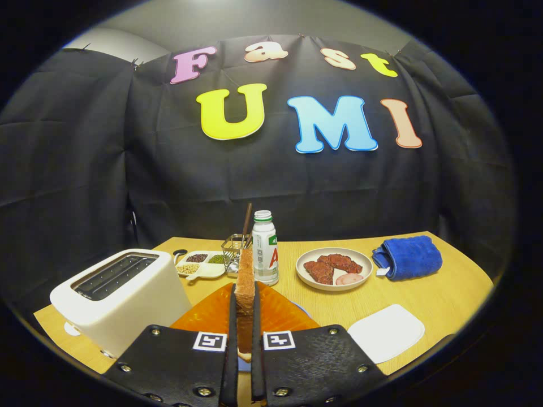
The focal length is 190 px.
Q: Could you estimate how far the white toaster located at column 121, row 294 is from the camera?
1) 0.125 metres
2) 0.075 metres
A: 1)
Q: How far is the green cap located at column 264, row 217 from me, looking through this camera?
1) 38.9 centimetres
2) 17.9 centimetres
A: 1)
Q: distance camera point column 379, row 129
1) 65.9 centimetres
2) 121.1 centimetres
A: 1)
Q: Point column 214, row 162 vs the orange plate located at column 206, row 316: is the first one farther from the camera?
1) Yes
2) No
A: 1)
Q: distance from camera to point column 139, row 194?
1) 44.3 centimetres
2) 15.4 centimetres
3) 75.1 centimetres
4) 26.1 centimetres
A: 3)
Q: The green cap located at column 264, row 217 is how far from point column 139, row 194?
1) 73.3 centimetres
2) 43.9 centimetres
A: 1)
